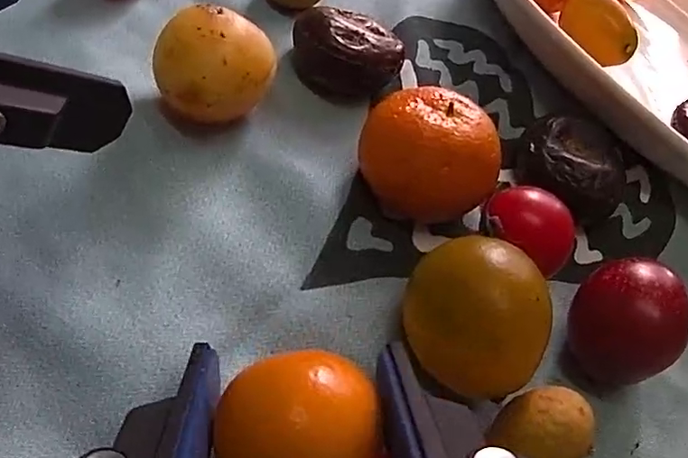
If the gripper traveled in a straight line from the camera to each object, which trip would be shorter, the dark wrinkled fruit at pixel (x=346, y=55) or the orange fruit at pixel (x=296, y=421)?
the orange fruit

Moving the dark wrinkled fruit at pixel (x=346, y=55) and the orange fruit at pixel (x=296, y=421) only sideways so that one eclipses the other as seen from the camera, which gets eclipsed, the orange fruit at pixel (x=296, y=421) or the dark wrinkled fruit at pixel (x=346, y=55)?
the dark wrinkled fruit

